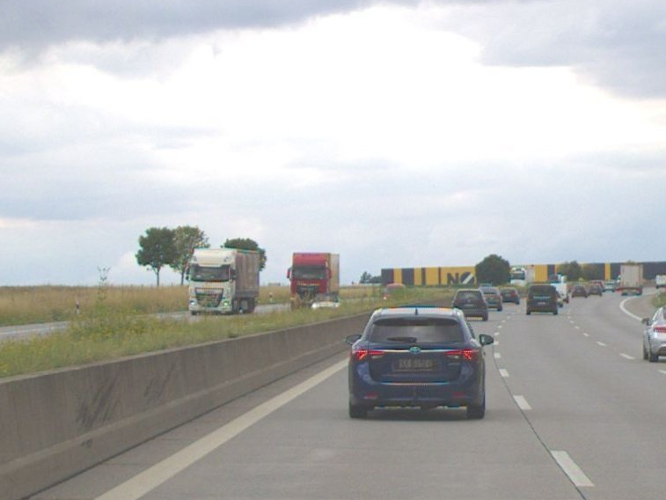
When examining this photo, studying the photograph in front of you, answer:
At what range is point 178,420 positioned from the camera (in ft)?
110

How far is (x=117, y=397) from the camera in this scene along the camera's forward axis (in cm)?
2879

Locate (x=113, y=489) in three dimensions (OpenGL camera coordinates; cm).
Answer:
(-173, -188, -2379)

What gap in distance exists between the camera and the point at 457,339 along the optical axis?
37195mm

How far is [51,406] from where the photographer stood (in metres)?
24.2

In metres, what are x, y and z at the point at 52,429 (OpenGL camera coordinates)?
(-2.24, -1.42, -24.12)

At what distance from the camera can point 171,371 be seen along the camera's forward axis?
112 ft

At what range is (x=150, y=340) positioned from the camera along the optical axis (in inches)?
1373

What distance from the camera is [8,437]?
71.6 feet

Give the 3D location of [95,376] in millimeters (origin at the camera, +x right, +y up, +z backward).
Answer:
(-2146, -1132, -27296)

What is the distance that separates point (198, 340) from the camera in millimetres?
39867

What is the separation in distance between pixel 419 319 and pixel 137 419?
296 inches

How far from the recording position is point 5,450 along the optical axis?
21.7m
